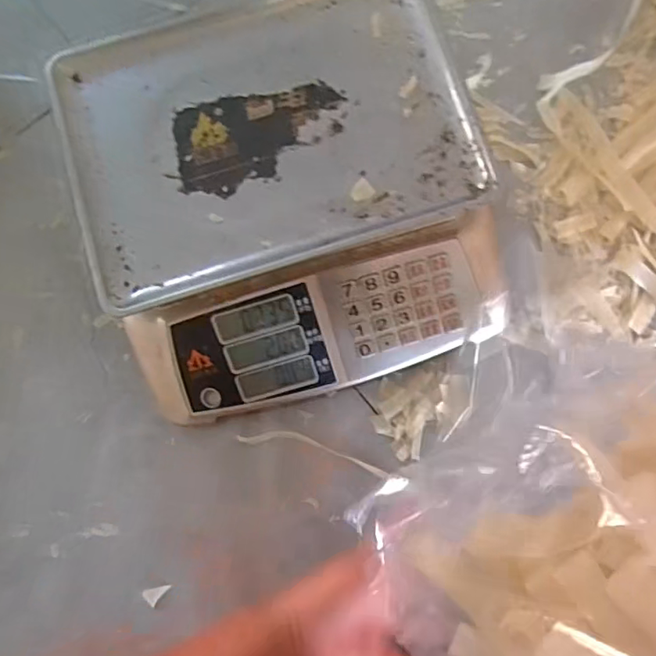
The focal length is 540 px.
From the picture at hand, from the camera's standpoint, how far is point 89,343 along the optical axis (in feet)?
1.861

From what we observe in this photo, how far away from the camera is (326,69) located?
48.8 cm

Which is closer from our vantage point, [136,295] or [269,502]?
[136,295]

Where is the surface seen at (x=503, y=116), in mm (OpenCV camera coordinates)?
(185, -222, 571)

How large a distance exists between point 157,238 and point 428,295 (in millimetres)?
239

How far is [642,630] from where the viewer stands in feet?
0.650

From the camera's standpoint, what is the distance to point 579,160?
1.796ft

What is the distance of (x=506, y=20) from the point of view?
596 millimetres

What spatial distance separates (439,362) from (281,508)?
0.682ft

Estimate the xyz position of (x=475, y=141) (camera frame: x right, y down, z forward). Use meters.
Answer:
(0.122, -0.153, 0.445)

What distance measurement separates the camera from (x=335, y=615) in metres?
0.352

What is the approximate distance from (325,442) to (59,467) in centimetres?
26.0

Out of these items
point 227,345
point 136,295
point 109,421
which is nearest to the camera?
point 136,295

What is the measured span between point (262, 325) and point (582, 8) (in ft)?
1.605

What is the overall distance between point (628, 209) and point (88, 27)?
0.631m

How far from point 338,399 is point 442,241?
0.179 m

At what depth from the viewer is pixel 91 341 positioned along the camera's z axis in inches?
22.38

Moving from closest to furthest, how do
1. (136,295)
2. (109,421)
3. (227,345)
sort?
(136,295)
(227,345)
(109,421)

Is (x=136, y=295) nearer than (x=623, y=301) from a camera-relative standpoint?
Yes

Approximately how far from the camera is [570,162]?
0.550 metres

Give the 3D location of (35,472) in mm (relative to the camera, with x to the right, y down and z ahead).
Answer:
(-284, 142, 541)

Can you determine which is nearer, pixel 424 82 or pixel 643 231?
pixel 424 82

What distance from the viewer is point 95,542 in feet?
1.707
